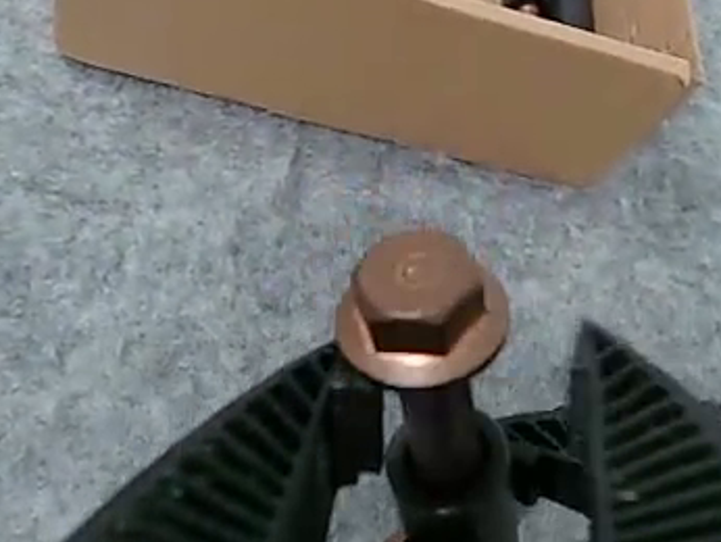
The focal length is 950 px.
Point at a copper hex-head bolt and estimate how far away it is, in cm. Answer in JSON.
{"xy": [424, 301], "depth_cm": 11.2}
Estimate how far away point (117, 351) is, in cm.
25.2
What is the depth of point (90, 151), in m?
0.28
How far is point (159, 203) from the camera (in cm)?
27.5
